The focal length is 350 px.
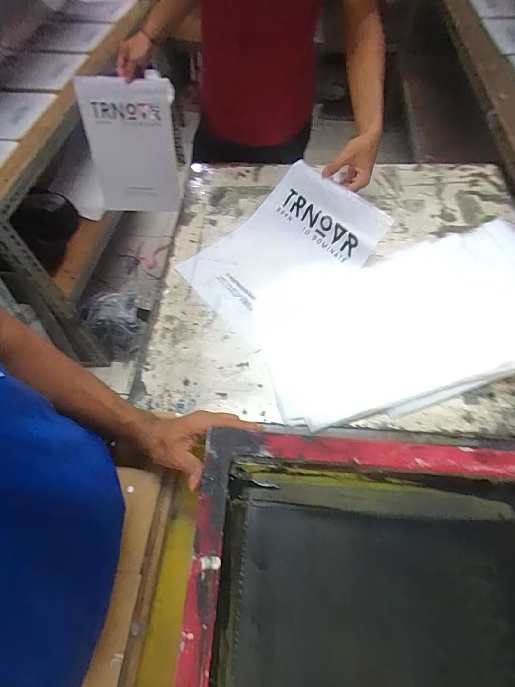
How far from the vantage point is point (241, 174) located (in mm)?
809

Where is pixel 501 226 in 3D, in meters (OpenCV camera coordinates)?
(0.432, -0.207, 0.623)

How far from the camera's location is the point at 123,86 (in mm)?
903

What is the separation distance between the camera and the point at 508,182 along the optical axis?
2.484 ft

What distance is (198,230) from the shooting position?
2.412 ft

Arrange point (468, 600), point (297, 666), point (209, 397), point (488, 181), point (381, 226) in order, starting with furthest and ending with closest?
point (488, 181) > point (381, 226) > point (209, 397) > point (468, 600) > point (297, 666)

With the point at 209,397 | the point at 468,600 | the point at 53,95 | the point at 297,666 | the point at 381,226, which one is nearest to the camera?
the point at 297,666

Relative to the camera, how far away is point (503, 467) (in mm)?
418

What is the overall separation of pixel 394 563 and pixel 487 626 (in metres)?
0.10

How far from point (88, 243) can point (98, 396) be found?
1.11m

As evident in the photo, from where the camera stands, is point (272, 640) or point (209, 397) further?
point (209, 397)

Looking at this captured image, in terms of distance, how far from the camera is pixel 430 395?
20.46 inches

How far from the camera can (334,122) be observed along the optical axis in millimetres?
2125

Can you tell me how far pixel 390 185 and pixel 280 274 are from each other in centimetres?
35.3

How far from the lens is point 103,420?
1.453 ft

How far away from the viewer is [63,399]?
42.2 centimetres

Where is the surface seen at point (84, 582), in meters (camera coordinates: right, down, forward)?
(-0.151, 0.209, 0.308)

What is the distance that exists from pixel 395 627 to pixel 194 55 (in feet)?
8.10

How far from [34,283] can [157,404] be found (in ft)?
2.40

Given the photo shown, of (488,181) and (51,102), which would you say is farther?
(51,102)

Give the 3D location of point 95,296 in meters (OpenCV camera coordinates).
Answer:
(-0.623, -0.181, 1.354)

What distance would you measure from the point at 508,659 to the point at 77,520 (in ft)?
1.44

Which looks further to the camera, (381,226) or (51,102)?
(51,102)
